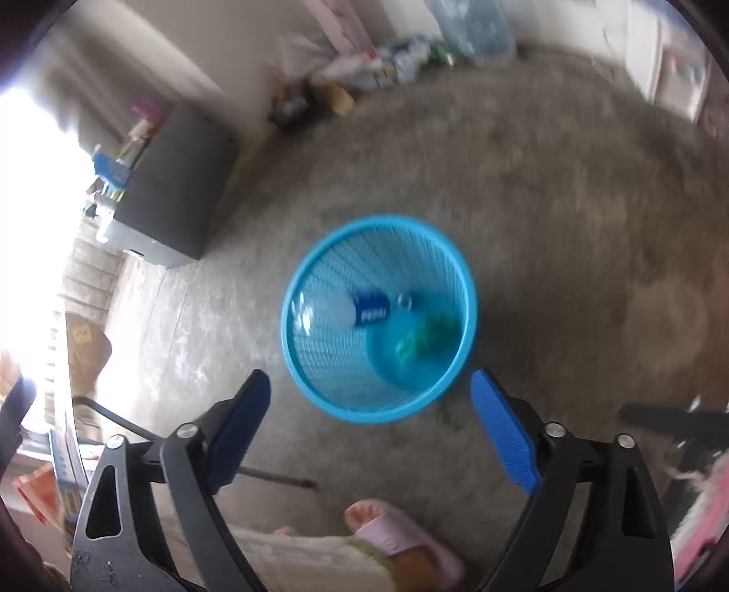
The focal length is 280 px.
**Which one is more in the foreground, the spot at pixel (141, 232) or the spot at pixel (565, 385)?**
The spot at pixel (565, 385)

**What depth does the camera see the spot at pixel (164, 327) at? Use inches.**
34.7 inches

**Taking the spot at pixel (373, 250) as the reference, how far behind it is the spot at pixel (282, 203) in depth? Use inches.**
14.8 inches

**how far apart the spot at pixel (257, 485) and the spot at pixel (373, 250)
Use inches.**
24.5 inches

**Compare the depth of the spot at pixel (270, 126) and the spot at pixel (257, 485); which is closer to the camera?**
The spot at pixel (257, 485)

